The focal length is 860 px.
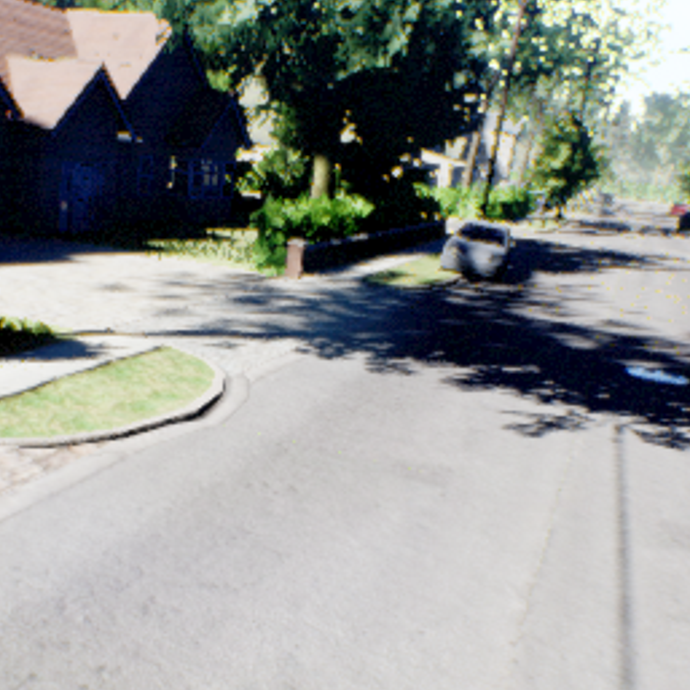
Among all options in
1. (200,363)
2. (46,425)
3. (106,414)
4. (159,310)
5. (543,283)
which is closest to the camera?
(46,425)

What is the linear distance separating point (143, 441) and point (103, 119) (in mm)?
22005

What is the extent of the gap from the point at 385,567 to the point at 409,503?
1.61m

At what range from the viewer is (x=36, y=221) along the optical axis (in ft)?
87.6

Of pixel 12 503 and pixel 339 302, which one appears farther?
pixel 339 302

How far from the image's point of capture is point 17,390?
10.5 meters

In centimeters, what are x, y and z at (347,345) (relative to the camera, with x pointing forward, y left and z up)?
(1610, 5, -4)

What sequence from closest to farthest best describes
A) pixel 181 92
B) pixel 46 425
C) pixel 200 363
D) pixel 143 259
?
pixel 46 425 → pixel 200 363 → pixel 143 259 → pixel 181 92

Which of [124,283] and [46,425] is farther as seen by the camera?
[124,283]

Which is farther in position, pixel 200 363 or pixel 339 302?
pixel 339 302

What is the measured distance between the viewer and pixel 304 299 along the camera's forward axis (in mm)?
20254

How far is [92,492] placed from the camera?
7.98 metres

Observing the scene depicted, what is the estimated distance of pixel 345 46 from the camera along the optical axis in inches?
1141

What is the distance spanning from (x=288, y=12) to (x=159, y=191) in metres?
10.3

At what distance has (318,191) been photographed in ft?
109

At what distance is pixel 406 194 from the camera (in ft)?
127

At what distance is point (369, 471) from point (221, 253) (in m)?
18.2

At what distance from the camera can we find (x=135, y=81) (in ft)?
104

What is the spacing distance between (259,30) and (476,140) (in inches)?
1409

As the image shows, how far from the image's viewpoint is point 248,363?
1377cm

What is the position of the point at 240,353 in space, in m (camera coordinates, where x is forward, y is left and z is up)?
(14.35, 1.83, -0.16)

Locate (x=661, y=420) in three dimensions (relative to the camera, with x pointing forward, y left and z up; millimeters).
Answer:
(13772, -4667, -1195)

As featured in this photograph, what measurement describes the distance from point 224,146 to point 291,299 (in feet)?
65.5
